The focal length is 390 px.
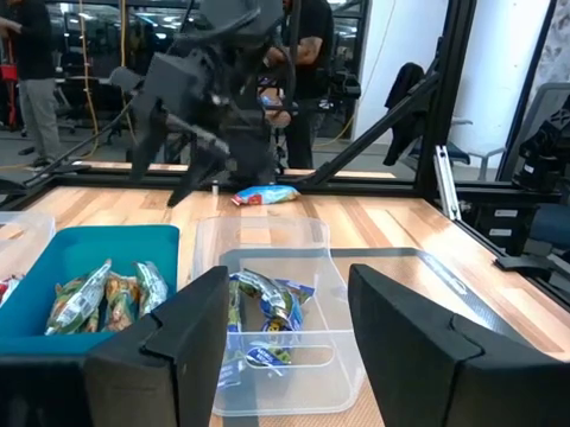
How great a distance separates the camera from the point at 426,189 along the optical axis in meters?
0.789

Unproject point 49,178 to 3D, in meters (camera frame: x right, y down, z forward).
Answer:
(-0.449, -0.067, 0.698)

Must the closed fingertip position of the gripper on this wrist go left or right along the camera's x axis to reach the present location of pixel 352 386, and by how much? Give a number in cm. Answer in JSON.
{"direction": "right", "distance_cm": 4.7}

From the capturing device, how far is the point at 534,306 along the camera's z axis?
450 mm

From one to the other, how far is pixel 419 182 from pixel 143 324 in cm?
78.5

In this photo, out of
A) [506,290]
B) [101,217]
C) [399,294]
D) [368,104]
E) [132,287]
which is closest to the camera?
[399,294]

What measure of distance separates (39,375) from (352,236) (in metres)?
0.578

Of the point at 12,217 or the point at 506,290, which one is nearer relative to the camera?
the point at 12,217

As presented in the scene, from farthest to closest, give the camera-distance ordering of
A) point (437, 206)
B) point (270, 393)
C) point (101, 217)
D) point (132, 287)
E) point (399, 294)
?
point (437, 206) → point (101, 217) → point (132, 287) → point (270, 393) → point (399, 294)

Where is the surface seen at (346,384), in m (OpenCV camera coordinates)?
(0.044, 0.125, 0.282)

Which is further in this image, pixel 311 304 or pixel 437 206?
pixel 437 206

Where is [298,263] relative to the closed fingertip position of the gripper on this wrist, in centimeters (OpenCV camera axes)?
(1.5, 4.6, 39.6)

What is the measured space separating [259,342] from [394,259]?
32.9 centimetres

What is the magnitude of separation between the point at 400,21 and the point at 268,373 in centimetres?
374.8

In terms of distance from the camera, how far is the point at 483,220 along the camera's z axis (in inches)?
32.18

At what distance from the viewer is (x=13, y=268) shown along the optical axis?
1.422ft

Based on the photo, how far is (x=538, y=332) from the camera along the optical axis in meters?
0.406

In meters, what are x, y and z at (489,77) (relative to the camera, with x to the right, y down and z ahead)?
(1.613, -1.074, 3.153)

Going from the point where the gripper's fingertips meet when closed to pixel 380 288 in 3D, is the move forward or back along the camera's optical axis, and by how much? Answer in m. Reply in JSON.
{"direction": "back", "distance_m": 0.020}

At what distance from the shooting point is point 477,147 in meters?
3.249

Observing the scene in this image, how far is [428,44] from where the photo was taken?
3493mm

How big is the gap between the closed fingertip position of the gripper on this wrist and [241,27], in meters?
0.263

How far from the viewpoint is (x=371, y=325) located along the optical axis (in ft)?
0.297

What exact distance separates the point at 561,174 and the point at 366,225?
459 millimetres

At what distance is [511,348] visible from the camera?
6.4 cm

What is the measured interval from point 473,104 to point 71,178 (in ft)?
10.786
